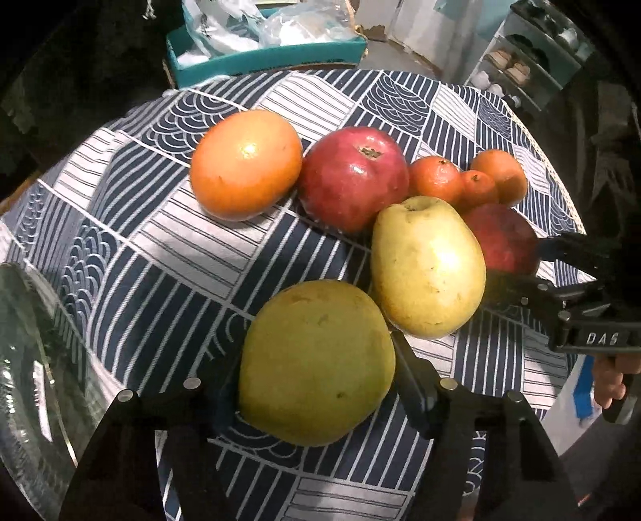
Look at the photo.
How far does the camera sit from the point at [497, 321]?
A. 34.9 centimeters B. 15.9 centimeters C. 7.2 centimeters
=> B
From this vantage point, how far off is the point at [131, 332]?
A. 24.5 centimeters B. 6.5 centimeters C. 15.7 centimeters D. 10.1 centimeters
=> D
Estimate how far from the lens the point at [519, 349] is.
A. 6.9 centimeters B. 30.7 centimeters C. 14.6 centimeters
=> C
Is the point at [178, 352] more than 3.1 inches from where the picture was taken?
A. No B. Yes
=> B
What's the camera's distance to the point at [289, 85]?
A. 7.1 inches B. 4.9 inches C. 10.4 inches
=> A
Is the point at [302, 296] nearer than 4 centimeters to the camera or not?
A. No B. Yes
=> A
